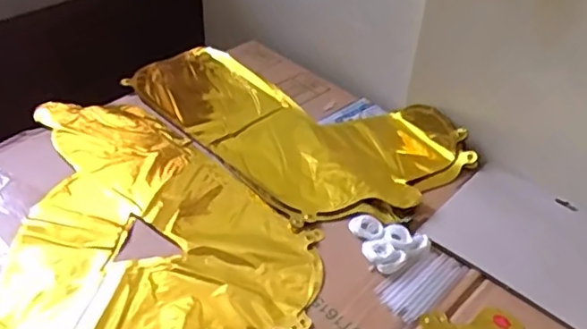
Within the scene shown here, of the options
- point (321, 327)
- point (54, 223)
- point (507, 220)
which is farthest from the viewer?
point (507, 220)

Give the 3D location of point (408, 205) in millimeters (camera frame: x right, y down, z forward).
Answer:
(122, 43, 628)

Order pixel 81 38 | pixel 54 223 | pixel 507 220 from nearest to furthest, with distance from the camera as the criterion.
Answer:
pixel 54 223 < pixel 507 220 < pixel 81 38

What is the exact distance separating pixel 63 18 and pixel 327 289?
75.1cm

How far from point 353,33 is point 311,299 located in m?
0.717

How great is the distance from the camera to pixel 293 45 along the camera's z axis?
1.147 metres

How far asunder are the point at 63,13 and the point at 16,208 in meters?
0.531

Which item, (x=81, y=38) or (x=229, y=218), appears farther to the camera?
(x=81, y=38)

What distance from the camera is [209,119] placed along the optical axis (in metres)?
0.733

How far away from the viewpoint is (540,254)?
63.2cm

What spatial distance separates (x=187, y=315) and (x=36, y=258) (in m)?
0.156

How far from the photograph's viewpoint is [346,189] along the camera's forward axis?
646 millimetres

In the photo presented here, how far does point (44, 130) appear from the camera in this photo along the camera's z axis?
2.324 feet

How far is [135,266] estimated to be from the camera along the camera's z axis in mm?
559

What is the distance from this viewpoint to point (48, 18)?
1.010 meters

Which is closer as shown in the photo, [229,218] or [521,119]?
[229,218]

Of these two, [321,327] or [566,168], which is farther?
[566,168]

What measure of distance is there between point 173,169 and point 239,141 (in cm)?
9.4

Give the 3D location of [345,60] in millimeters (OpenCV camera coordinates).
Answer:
(104, -208, 1181)

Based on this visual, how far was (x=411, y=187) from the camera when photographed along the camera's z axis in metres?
0.651

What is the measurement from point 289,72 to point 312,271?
1.217 ft

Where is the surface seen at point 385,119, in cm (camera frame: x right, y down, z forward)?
(11.9, -5.8, 76.6)

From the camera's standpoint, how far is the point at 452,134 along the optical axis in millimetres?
712
